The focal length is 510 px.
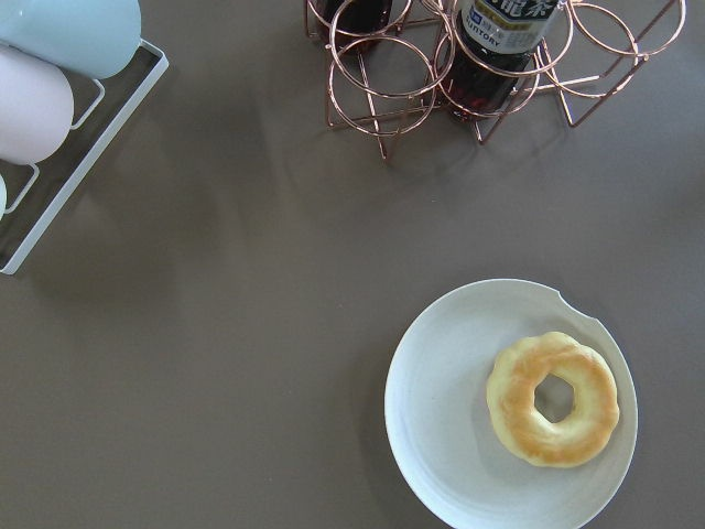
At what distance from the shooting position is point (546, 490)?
1.315ft

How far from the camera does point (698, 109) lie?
485 mm

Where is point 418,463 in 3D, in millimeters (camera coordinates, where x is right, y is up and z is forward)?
(51, -153, 401)

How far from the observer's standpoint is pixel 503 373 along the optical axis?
0.406 meters

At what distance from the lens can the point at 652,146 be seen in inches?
18.69

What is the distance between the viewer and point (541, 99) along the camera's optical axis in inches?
18.74

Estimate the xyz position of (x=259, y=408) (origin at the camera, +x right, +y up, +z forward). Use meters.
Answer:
(-0.074, -0.112, 0.406)

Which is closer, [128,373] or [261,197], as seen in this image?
[128,373]

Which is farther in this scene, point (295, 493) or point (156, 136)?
point (156, 136)

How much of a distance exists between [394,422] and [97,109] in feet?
1.193

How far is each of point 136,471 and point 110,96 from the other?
1.025ft

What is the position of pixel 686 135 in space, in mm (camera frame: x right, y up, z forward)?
(314, 125, 479)

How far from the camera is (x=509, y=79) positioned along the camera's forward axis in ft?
1.351

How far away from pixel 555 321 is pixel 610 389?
6.6cm

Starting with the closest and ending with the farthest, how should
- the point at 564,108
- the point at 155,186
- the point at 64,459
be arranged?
the point at 64,459 → the point at 155,186 → the point at 564,108

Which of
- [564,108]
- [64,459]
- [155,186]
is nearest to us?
[64,459]

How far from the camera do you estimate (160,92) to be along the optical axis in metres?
0.452

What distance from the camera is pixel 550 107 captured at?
0.475 m

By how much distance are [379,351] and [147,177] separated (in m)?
0.245

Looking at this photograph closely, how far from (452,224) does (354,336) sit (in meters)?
0.130

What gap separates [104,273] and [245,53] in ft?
0.755

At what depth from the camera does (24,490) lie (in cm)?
38.3

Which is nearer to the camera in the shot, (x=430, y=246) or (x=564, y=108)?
(x=430, y=246)
